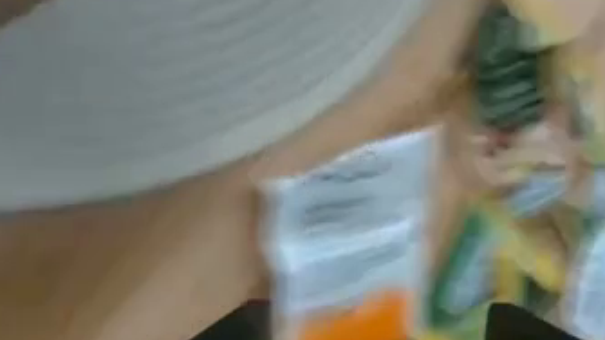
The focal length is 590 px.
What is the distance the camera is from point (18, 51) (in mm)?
145

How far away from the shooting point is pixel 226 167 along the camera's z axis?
17.2 centimetres

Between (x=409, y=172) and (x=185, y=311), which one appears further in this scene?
(x=409, y=172)

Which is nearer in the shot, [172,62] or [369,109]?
[172,62]

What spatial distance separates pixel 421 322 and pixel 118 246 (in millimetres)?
120

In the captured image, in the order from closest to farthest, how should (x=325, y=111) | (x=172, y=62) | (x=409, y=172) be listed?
(x=172, y=62)
(x=325, y=111)
(x=409, y=172)

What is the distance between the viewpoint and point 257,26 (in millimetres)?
179

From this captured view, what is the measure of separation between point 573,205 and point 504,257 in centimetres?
5.5

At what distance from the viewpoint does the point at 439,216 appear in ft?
0.74

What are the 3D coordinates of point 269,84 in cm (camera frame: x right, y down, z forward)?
(-0.9, -2.5, 18.1)

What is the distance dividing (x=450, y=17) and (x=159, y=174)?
13.4cm

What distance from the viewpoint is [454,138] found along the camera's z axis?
0.23 metres

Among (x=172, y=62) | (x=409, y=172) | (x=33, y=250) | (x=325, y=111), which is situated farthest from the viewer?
(x=409, y=172)

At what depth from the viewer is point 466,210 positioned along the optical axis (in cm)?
23.5

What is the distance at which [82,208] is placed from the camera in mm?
148

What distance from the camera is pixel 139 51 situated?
0.16m

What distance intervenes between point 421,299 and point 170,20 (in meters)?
0.13

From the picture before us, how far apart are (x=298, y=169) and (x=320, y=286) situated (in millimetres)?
39

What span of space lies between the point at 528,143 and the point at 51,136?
189 mm

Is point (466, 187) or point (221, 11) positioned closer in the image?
point (221, 11)

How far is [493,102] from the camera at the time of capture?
240mm

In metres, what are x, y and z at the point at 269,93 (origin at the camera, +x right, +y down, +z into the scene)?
(-0.009, -0.023, 0.181)

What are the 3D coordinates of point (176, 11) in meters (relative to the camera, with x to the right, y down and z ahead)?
(-0.034, -0.042, 0.165)
